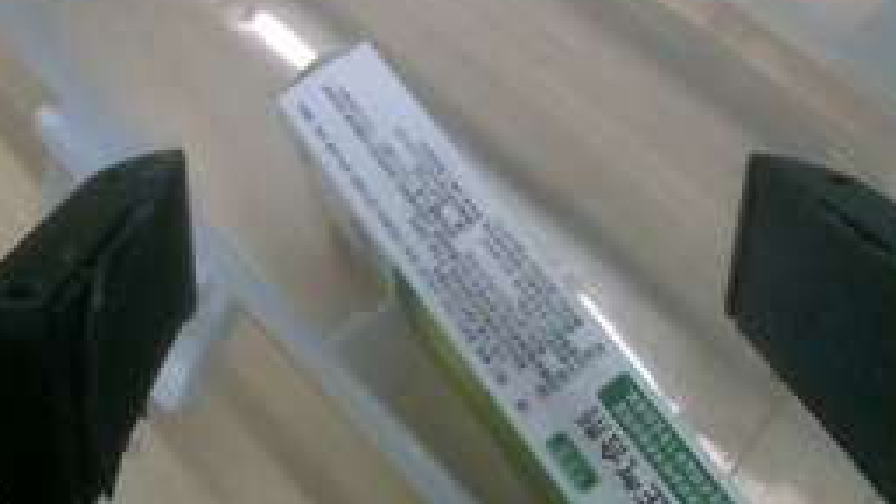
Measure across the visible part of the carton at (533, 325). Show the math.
True size: about 2.6 cm
Opposite edges: (473, 374), (571, 296)
Apparent size = sqrt((571 - 473)^2 + (374 - 296)^2) = 125 px
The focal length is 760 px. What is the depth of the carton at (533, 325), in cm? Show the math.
Depth = focal length * true size / apparent size = 760 * 2.6 / 125 = 15.8 cm
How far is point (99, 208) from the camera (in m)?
0.082
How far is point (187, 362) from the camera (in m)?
0.183
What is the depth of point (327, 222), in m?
0.267
